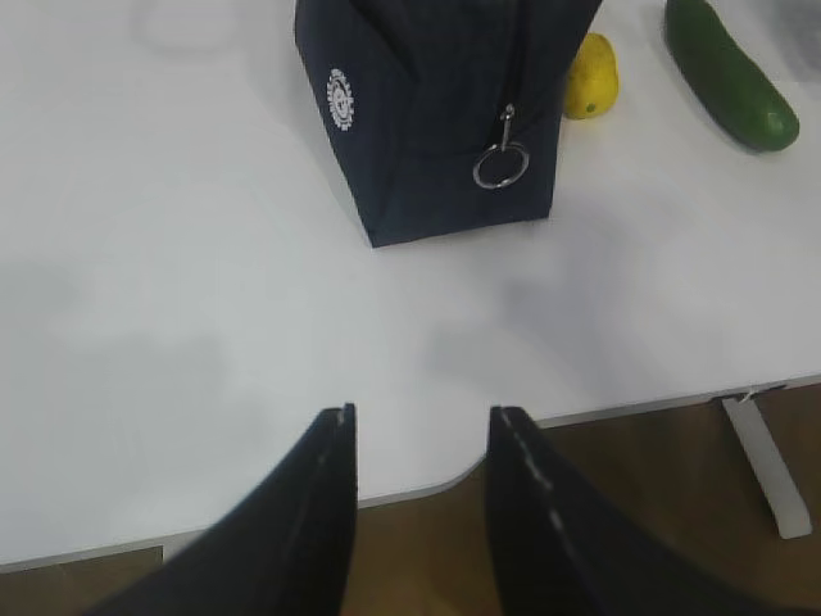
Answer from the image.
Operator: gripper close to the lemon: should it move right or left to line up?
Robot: Right.
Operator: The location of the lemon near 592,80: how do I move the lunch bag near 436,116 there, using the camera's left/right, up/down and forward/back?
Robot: Right 11.1 centimeters, up 6.0 centimeters, forward 13.3 centimeters.
